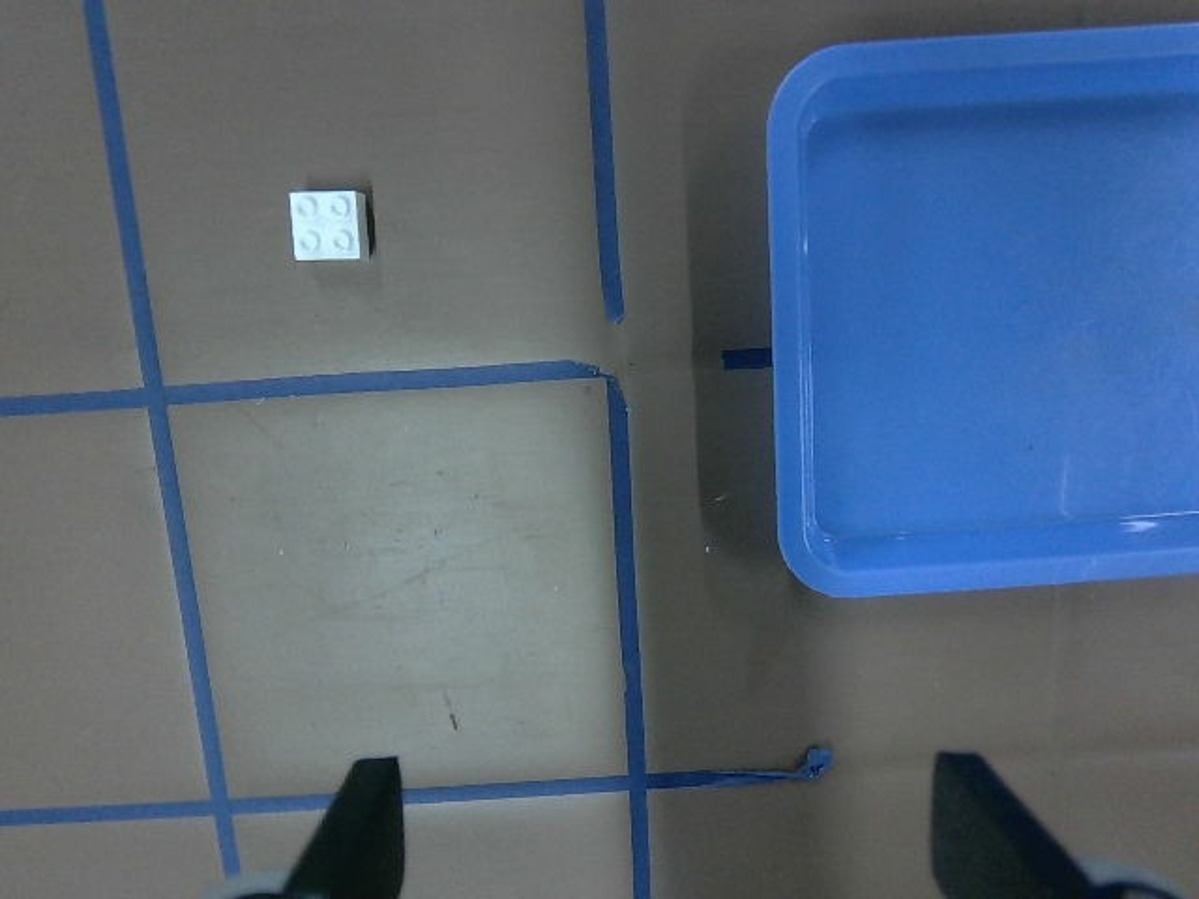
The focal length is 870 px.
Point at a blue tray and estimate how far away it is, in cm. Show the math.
Position in the image: (984, 197)
Opposite edges: (982, 38), (997, 585)
Span in the image = sqrt((997 - 982)^2 + (585 - 38)^2) = 547 px
Physical span ≈ 26.4 cm
Depth = focal length * physical span / span in the image = 870 * 26.4 / 547 = 42.0 cm
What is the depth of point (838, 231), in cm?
44.1
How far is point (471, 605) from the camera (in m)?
0.48
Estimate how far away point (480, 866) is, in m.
0.51
